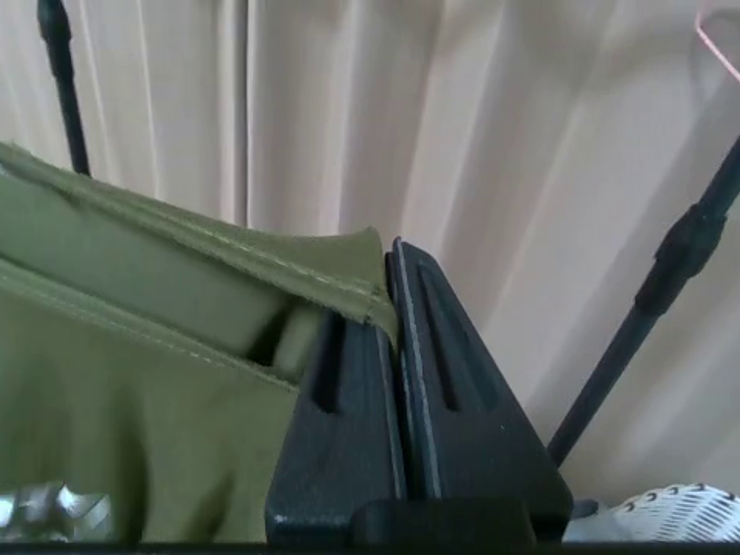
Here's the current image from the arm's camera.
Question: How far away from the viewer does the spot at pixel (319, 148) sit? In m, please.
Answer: Somewhere near 0.804m.

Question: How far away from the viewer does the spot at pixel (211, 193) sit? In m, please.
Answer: Somewhere near 0.915m.

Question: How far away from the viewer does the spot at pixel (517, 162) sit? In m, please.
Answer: Somewhere near 0.659m.

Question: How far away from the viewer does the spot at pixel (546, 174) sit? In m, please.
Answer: Somewhere near 0.655m.

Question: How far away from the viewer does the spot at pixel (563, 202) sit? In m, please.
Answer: Somewhere near 0.679m.

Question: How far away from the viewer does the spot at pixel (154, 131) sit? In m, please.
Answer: Somewhere near 0.829m.

